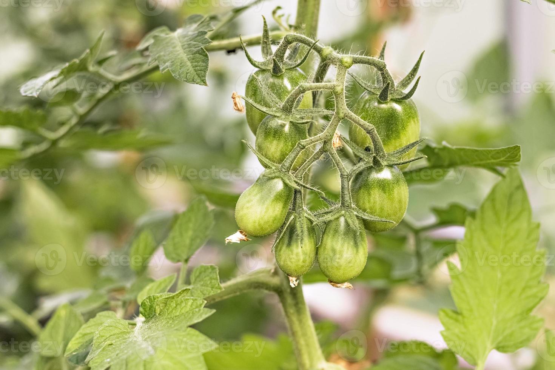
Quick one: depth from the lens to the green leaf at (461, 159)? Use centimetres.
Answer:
Roughly 40.7 cm
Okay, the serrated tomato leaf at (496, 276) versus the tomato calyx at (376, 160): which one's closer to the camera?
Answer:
The tomato calyx
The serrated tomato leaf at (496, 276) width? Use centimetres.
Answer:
Roughly 5.4 cm
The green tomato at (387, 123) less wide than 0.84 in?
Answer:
No
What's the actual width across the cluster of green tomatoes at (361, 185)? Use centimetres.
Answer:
Roughly 9.7 cm
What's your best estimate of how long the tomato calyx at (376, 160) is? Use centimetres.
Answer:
Roughly 3.1 cm
